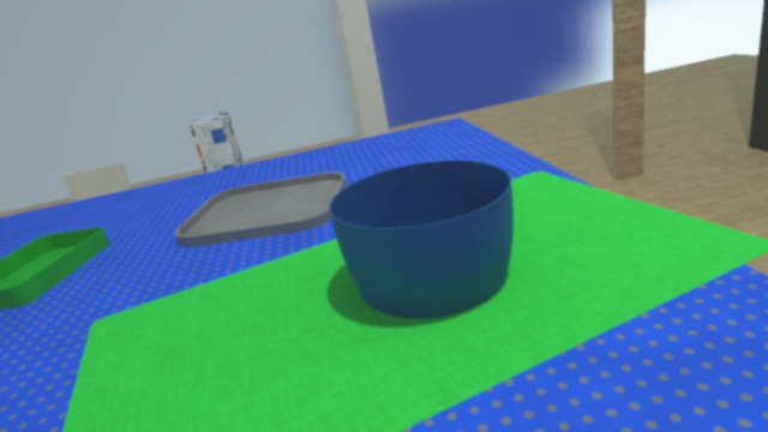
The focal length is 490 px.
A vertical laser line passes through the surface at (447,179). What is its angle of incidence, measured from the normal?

~88 degrees

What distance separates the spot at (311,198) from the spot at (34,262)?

~417 mm

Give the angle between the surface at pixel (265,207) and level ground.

~0 degrees

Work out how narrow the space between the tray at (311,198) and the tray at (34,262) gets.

~122 mm

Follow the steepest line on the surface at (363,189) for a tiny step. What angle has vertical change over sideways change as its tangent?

~89 degrees

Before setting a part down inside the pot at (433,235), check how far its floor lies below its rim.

~86 mm

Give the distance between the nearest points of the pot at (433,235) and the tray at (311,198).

~146 mm

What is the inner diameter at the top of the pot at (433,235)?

~164 mm

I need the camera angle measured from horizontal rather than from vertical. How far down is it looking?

~22 degrees

